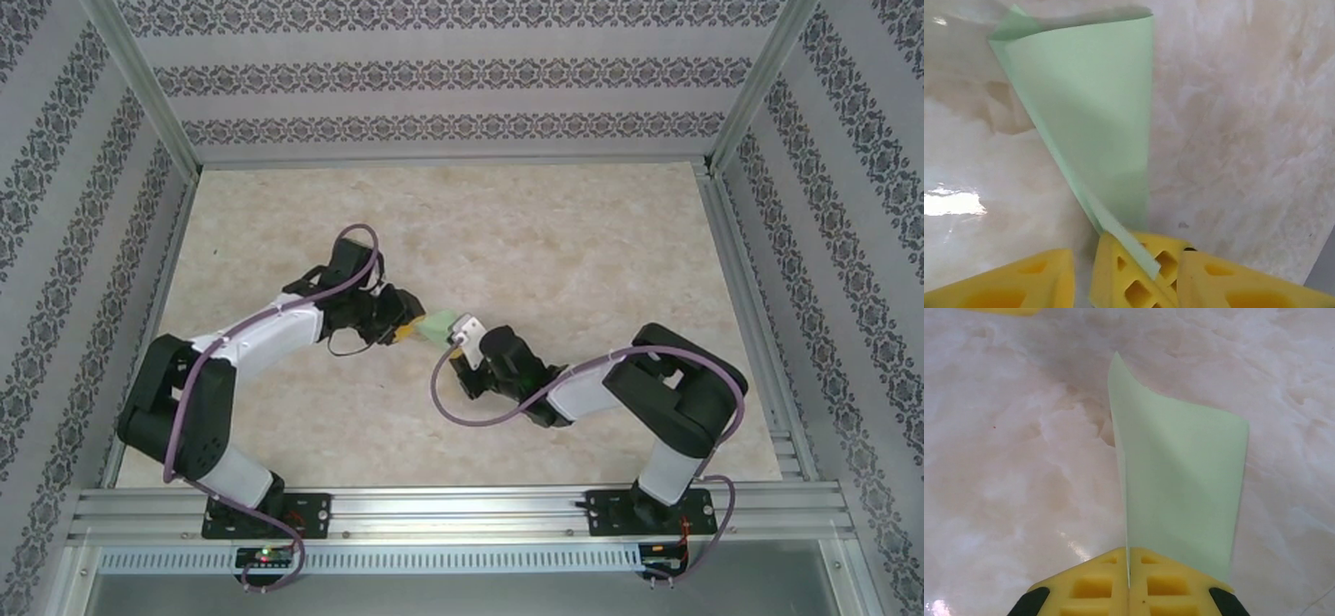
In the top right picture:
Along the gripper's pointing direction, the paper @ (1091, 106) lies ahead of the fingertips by 91 millimetres.
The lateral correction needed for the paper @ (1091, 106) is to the left.
